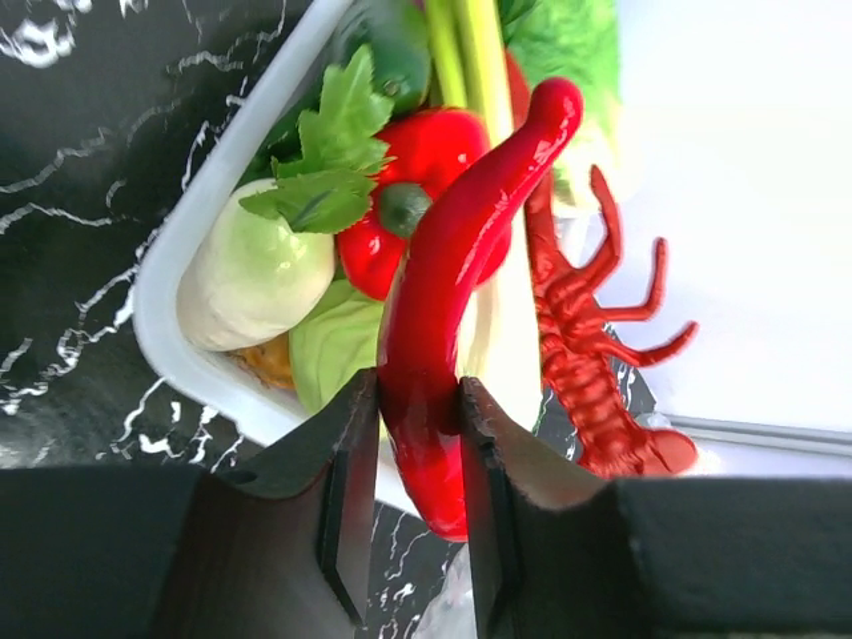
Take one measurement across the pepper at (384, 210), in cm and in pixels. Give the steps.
Actual size ≈ 7.4 cm
Endpoints: (344, 270), (455, 109)
Apparent size = √((455 - 344)² + (270 - 109)²) = 196 px
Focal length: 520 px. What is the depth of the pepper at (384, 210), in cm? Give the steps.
Depth = focal length × actual size / apparent size = 520 × 7.4 / 196 = 19.6 cm
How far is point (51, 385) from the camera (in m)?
0.243
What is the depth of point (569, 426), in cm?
63.6
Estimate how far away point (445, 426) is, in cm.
13.9
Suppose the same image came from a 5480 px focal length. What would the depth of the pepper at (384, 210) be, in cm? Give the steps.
Depth = focal length × actual size / apparent size = 5480 × 7.4 / 196 = 206.9 cm
